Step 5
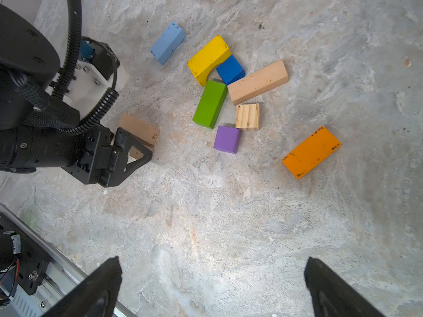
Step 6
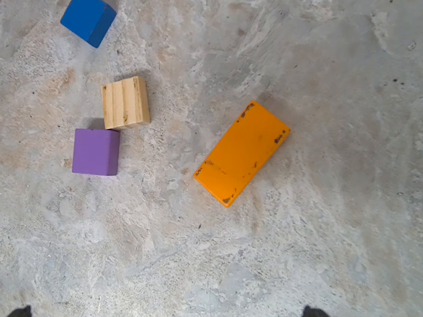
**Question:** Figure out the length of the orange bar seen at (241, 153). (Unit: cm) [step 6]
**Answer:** 5.8 cm

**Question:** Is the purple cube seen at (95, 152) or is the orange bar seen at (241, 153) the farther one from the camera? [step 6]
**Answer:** The purple cube

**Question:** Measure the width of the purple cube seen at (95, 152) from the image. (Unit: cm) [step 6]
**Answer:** 3.2 cm

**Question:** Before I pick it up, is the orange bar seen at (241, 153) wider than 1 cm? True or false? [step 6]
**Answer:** True

